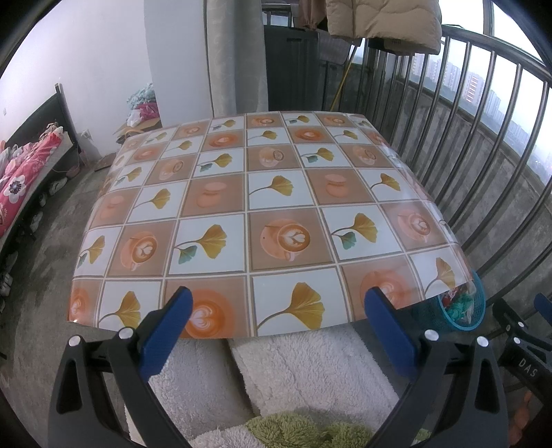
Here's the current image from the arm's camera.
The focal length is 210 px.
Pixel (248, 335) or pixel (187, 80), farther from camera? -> pixel (187, 80)
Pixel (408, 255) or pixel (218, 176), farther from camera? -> pixel (218, 176)
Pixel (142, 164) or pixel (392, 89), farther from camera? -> pixel (392, 89)
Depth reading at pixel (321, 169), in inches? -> 14.0
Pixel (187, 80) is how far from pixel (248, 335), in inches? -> 41.9
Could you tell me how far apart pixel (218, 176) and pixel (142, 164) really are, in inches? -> 8.2
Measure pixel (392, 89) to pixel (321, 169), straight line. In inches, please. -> 51.7
